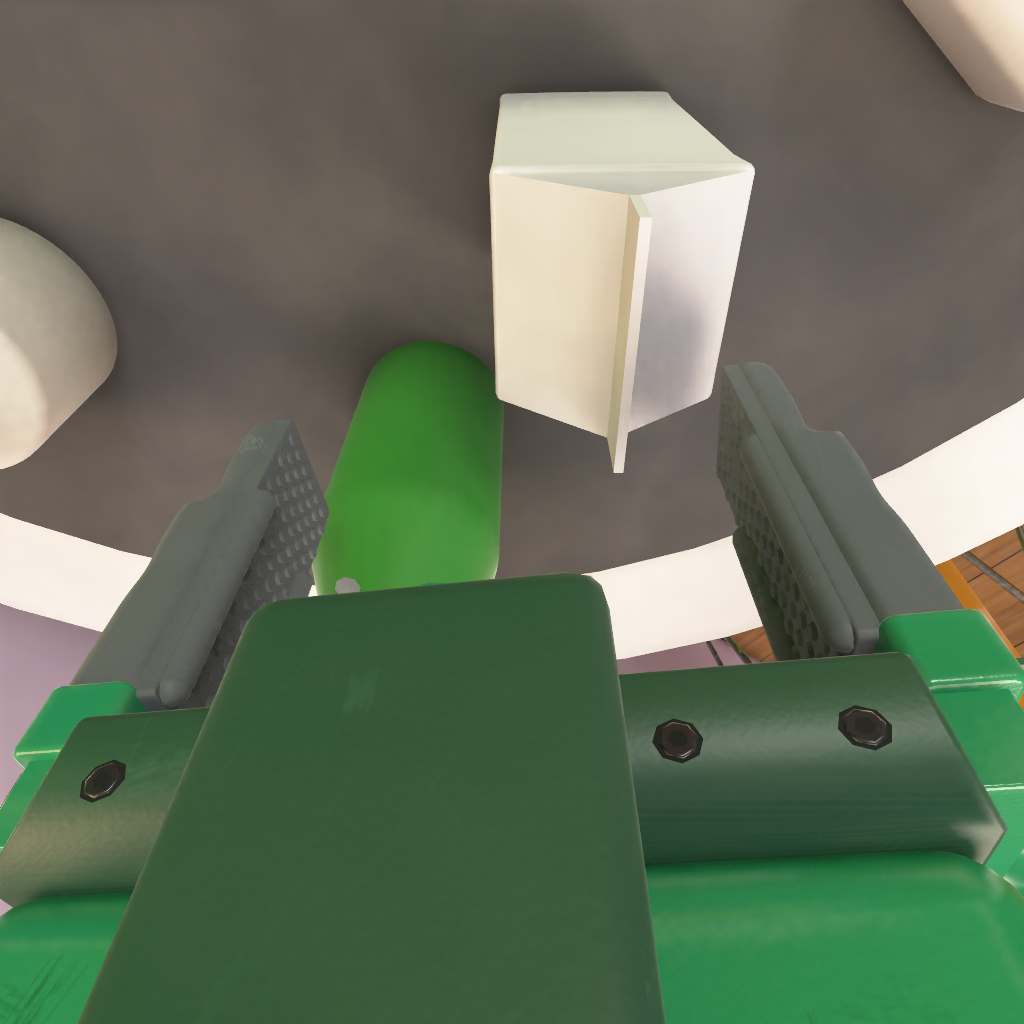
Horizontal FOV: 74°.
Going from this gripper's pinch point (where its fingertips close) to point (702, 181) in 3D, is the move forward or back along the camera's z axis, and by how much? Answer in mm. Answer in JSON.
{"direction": "back", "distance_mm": 26}

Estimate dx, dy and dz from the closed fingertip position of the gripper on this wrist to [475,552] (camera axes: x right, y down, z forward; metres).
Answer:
(-0.010, 0.028, 0.042)

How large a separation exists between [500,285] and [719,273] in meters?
0.048

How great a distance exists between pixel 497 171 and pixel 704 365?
0.065 m

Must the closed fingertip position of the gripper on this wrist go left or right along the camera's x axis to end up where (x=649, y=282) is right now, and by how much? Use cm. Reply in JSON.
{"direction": "right", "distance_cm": 2.8}

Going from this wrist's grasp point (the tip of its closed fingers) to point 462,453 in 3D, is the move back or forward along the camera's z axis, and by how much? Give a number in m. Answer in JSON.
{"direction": "forward", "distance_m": 0.062}

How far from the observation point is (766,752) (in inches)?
2.54

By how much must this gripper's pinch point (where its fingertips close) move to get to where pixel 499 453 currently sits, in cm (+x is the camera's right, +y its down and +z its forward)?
(-0.4, -0.6, 9.2)

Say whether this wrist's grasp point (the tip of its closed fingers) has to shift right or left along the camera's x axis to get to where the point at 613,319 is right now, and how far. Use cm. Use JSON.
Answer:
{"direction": "right", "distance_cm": 2.2}

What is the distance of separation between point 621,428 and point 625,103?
12.0cm

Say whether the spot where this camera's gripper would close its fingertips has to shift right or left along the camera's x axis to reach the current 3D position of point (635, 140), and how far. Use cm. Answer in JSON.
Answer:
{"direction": "right", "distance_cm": 2.9}

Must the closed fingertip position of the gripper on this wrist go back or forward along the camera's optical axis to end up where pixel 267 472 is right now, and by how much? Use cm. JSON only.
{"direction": "back", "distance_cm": 2.0}

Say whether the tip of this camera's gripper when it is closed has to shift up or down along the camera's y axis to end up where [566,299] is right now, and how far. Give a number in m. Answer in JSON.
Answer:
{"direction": "up", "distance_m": 0.030}

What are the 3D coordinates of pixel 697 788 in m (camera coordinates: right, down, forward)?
(0.017, 0.026, 0.063)

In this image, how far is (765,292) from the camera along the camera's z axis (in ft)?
0.844

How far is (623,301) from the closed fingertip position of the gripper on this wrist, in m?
0.043

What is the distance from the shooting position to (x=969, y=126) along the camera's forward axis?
8.74 inches

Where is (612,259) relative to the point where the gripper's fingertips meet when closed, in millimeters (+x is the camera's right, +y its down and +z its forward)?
(20, -34, -25)

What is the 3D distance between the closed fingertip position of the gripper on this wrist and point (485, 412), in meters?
0.096

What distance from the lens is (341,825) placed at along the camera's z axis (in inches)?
1.64
